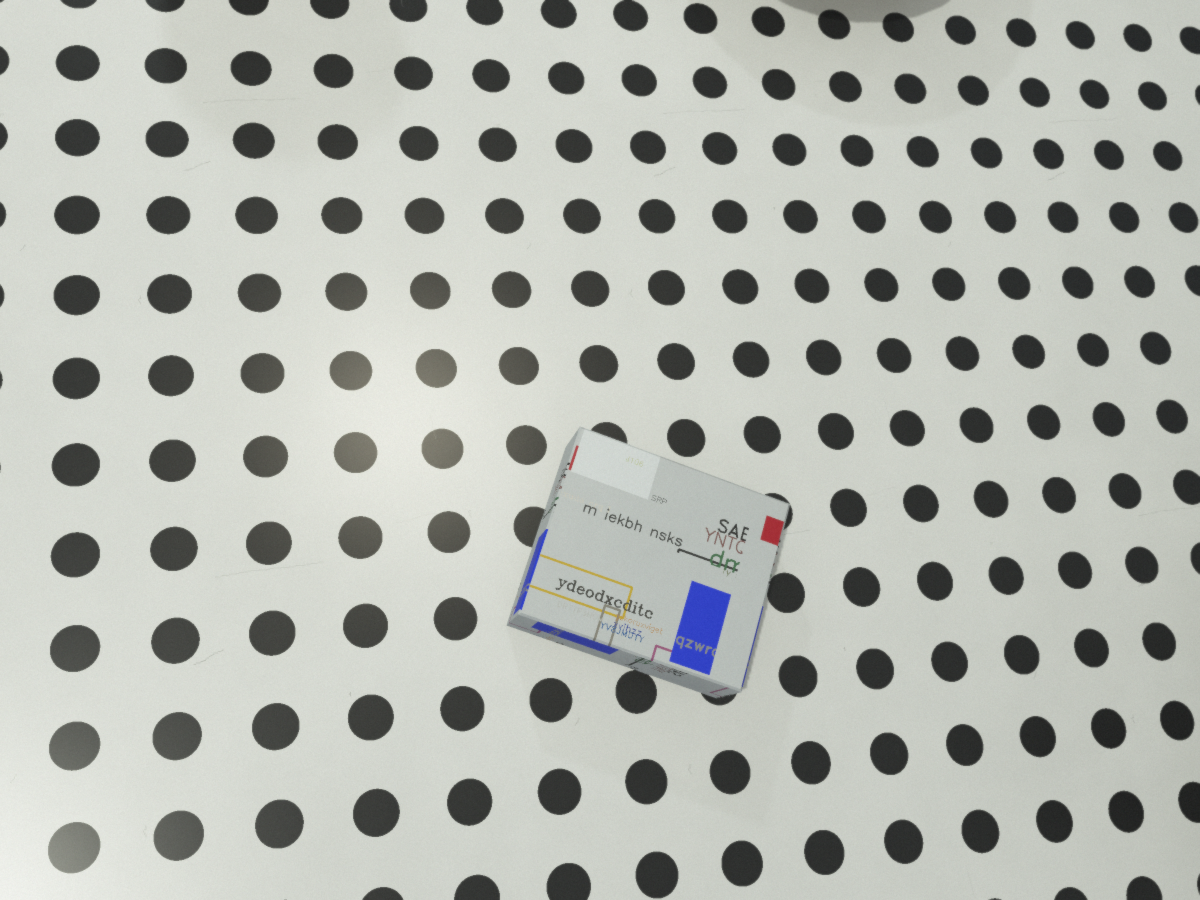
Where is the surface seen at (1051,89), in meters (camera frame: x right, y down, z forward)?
(0.211, -0.168, 0.561)

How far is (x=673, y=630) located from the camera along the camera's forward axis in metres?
0.419

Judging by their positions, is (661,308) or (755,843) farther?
(661,308)

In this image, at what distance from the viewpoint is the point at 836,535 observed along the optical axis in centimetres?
47.4

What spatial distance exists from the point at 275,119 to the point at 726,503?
231 mm

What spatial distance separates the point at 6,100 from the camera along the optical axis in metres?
0.449

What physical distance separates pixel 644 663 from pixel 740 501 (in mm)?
68

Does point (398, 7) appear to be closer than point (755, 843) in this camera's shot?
No

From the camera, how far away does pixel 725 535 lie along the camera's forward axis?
433mm

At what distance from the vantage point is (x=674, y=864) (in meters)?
0.426

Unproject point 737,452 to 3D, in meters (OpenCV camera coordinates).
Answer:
(0.054, 0.001, 0.475)

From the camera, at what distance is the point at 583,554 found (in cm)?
42.0

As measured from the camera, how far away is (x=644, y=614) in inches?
16.48

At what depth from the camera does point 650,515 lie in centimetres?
42.9

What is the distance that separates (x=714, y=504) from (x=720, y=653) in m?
0.054

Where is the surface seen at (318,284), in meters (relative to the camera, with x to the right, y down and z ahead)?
(-0.107, -0.063, 0.456)

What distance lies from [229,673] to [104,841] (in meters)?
0.064

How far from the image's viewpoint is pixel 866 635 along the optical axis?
1.527 feet

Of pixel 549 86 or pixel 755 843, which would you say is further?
pixel 549 86

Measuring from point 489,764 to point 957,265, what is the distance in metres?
0.290
